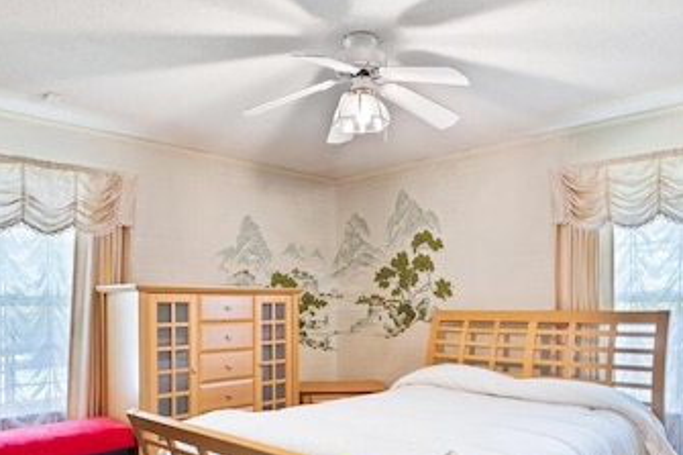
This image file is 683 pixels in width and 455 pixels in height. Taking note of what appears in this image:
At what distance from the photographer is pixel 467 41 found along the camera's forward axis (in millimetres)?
2716

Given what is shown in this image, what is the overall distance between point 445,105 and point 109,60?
5.97ft

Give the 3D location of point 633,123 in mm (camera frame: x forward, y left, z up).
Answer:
(3776, -1831, 631)

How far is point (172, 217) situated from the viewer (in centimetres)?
437

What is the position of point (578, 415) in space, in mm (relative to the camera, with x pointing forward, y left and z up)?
(2827, -1182, -941)

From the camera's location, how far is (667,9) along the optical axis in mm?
2417

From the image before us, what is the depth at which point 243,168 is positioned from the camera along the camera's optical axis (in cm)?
487

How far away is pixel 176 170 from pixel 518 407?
291 centimetres

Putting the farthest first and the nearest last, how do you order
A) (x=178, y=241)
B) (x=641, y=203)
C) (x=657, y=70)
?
(x=178, y=241) > (x=641, y=203) > (x=657, y=70)

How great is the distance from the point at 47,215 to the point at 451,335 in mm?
2851

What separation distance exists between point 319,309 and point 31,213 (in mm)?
2522

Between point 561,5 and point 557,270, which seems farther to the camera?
point 557,270

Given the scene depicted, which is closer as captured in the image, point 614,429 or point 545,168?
point 614,429

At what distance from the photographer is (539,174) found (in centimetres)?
418

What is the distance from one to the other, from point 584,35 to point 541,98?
2.70ft

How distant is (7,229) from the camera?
3584 millimetres

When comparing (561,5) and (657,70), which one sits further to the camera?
(657,70)

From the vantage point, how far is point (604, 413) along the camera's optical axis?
9.59 feet

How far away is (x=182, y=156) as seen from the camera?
14.7ft

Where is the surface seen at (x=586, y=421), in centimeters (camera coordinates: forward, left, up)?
(272, -118, -94)

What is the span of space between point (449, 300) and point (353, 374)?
122 cm

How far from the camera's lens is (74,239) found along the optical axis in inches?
152

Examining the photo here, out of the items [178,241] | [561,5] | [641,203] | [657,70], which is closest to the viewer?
[561,5]
